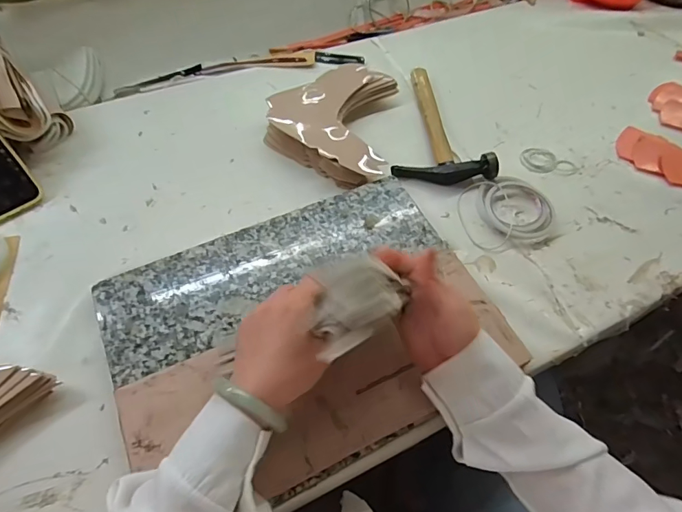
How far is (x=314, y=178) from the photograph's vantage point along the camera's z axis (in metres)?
0.584

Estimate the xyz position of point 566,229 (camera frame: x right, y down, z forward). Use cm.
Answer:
(29.6, -3.5, 55.7)

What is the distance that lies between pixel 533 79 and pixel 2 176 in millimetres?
800

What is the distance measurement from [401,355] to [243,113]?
0.435m

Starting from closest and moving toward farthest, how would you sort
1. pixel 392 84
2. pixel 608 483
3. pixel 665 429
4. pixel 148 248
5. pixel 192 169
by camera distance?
pixel 608 483, pixel 148 248, pixel 192 169, pixel 392 84, pixel 665 429

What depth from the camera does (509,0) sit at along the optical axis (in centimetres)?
89.6

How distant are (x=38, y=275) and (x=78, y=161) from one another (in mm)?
176

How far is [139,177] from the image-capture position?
57.4 cm

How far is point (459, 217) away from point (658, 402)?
40.73 inches

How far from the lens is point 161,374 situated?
413 mm

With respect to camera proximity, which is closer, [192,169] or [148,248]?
[148,248]

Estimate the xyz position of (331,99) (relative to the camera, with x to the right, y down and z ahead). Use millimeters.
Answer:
(-13, -223, 609)

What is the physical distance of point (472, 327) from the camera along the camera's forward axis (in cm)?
35.4

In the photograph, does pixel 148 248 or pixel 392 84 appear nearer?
pixel 148 248

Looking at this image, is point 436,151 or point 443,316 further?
point 436,151

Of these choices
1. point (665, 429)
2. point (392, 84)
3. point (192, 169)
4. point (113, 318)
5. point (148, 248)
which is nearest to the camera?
point (113, 318)

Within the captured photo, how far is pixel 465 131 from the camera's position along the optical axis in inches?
25.89

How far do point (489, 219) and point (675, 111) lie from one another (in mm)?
429

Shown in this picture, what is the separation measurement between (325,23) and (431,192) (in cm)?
43.9

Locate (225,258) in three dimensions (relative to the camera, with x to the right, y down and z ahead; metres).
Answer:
(-0.131, 0.003, 0.485)

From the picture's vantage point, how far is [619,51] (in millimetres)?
792

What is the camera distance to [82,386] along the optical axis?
435mm

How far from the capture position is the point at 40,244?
51.1 centimetres
